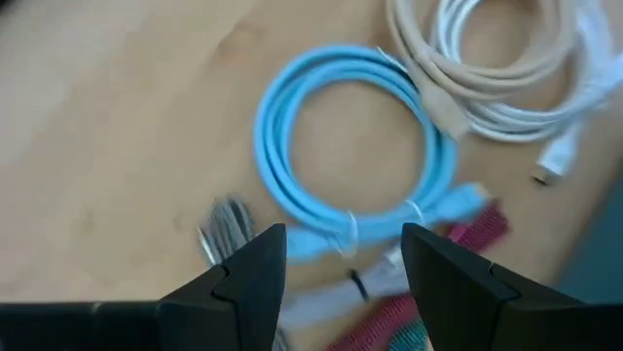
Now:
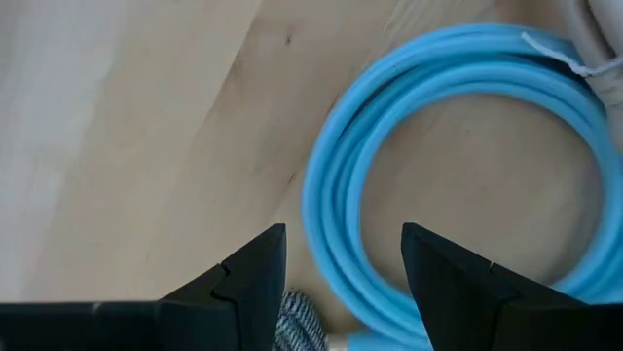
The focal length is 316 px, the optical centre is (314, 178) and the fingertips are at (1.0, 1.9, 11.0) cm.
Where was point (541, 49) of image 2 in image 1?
[385, 55]
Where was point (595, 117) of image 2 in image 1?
[415, 96]
